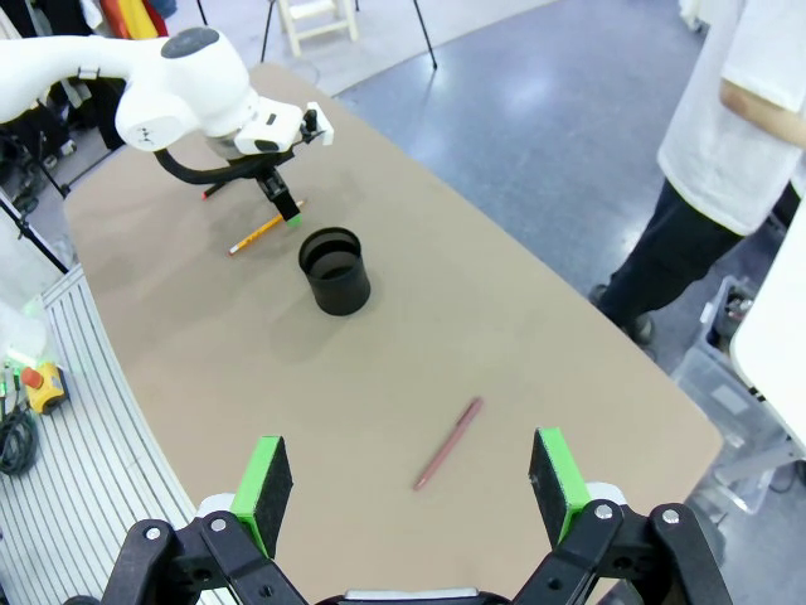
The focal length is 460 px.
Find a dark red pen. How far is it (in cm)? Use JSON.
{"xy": [450, 444], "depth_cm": 54.5}
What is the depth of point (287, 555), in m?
0.494
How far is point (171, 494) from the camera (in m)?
0.657
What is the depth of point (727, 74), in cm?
56.1
